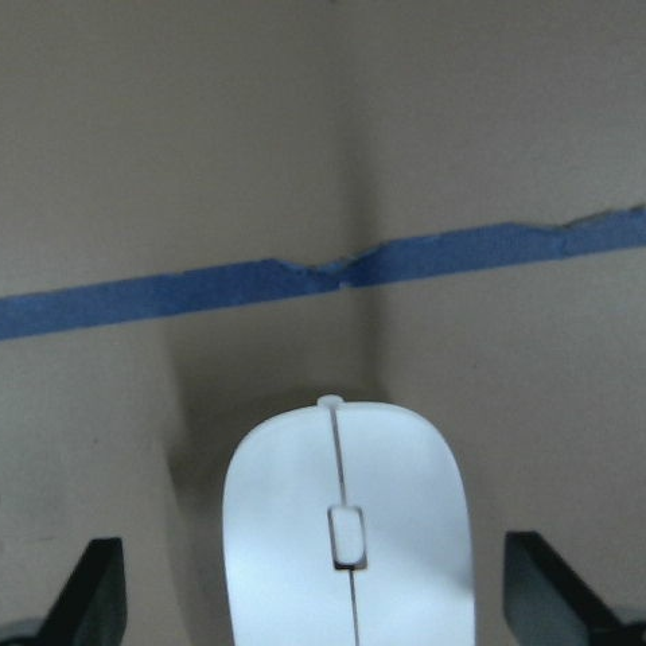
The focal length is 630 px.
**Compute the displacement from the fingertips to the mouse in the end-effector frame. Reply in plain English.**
Shift 0.7cm right, 1.5cm up and 1.9cm back.

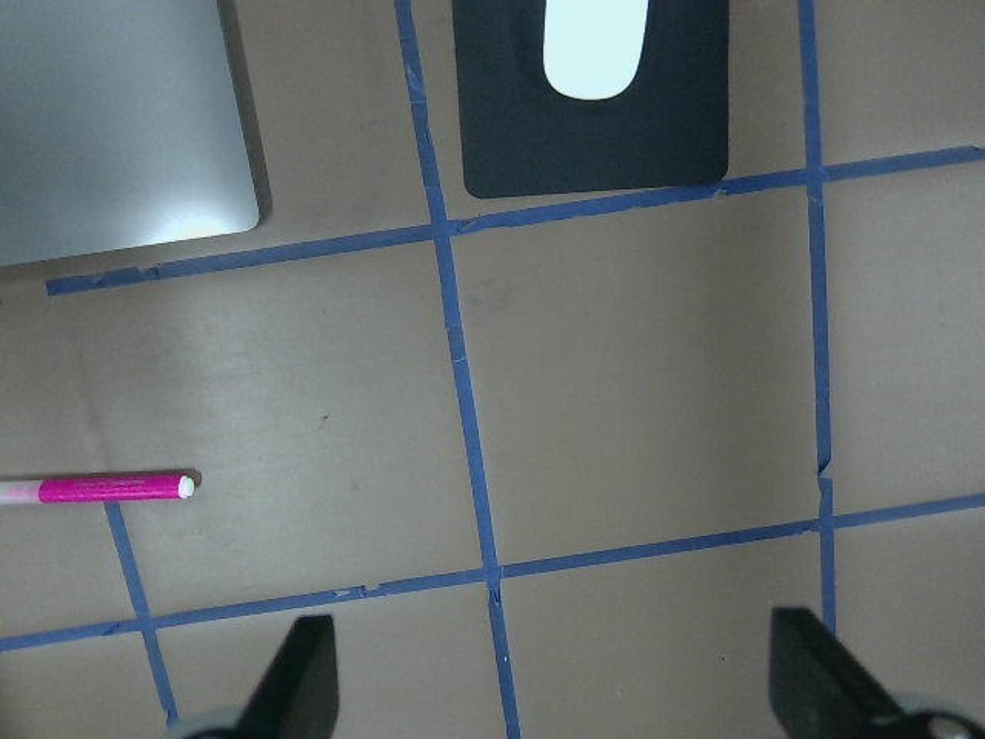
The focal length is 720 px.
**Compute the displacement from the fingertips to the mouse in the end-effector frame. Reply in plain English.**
Shift 4.4cm right, 22.1cm up and 28.1cm forward.

